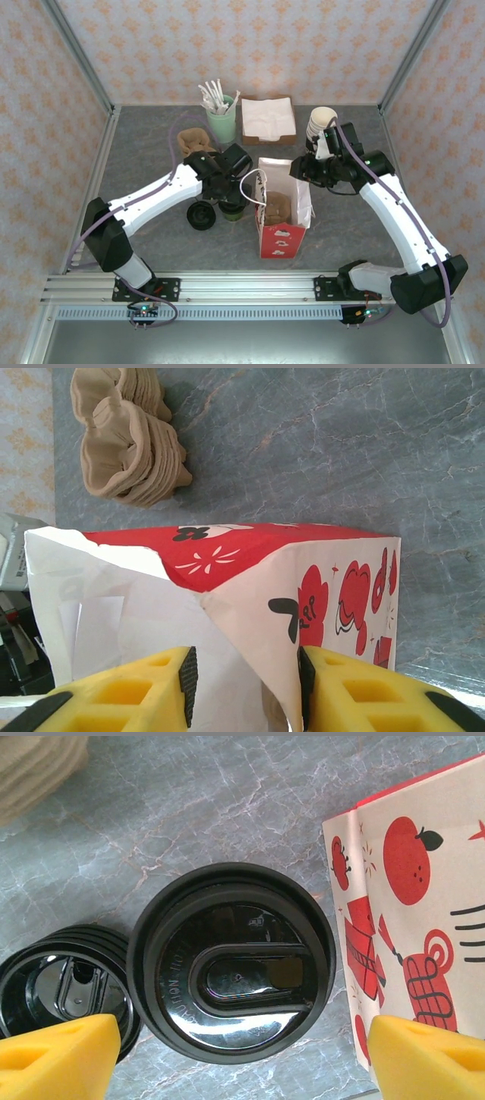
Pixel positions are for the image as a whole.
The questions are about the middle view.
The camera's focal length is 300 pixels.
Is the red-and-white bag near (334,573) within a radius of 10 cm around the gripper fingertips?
Yes.
